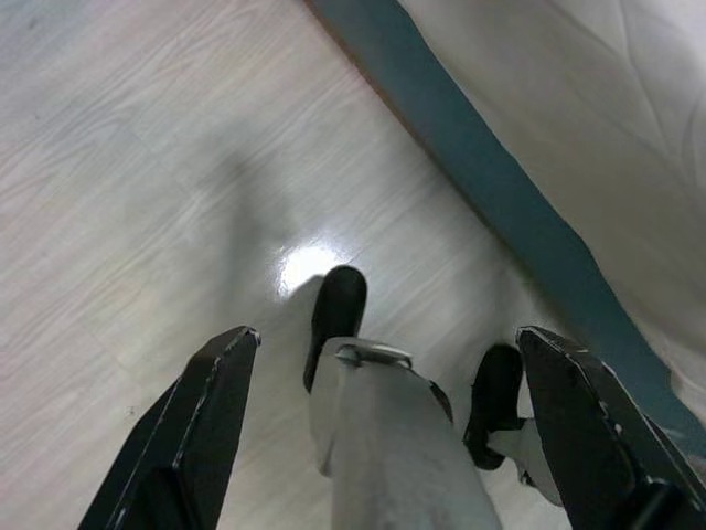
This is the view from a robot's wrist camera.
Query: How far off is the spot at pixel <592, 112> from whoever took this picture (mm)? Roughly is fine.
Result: 244
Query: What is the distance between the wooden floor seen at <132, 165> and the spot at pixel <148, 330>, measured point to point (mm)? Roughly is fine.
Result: 219
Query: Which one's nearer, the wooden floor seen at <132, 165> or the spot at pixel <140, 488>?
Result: spot at pixel <140, 488>
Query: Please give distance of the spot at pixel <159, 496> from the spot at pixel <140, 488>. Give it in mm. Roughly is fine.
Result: 3
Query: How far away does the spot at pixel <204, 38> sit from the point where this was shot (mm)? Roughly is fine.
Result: 595
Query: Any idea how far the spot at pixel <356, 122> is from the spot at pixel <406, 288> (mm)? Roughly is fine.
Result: 239
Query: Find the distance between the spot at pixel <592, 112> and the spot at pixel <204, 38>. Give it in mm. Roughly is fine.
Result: 527
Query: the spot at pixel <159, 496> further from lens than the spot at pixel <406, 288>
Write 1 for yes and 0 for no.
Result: 0
